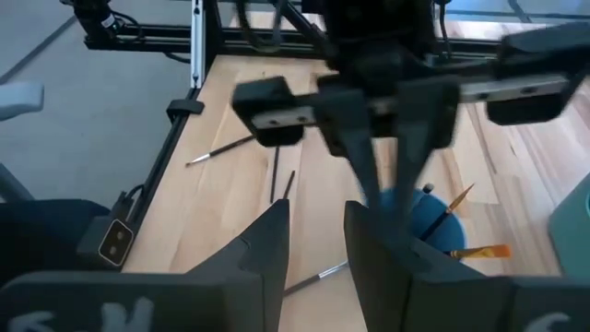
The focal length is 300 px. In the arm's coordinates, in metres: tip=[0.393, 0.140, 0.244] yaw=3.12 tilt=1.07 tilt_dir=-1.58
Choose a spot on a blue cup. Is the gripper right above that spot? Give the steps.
Blue cup: at (447, 238)
Spot straight below the gripper: below the picture
Offset right in the picture ≈ 0.121 m
Offset up in the picture ≈ 0.066 m
Picture right, in the arm's axes = (cos(yaw), sin(yaw)) = (cos(3.12), sin(3.12)) = (-1.000, 0.022)
Picture up, in the arm's axes = (-sin(yaw), cos(yaw)) = (-0.022, -1.000)
Move = offset right × picture right + offset up × picture up = 0.121 × (-1.000, 0.022) + 0.066 × (-0.022, -1.000) = (-0.122, -0.063) m
Target = tip + move = (0.393, 0.140) + (-0.122, -0.063) = (0.271, 0.077) m
Distance to move = √((-0.122)² + (-0.063)²) = 0.137 m
Lined up (within 0.02 m)? 0.137 ≥ 0.02, so no
